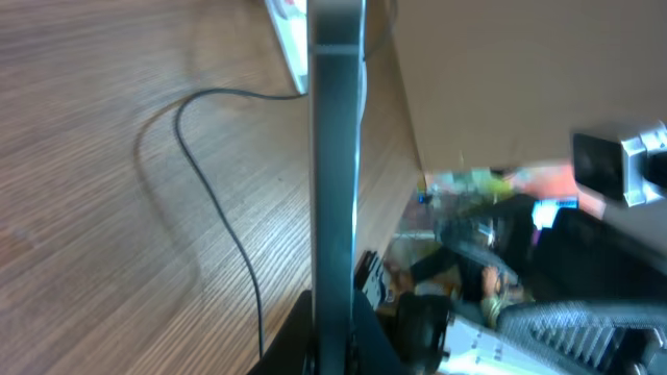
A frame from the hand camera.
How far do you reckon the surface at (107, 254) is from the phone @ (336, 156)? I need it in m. They're about 0.265 m apart.
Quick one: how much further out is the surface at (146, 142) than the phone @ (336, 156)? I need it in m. The surface at (146, 142) is farther by 0.218 m.
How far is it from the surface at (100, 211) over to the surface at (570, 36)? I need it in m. roughly 0.782 m
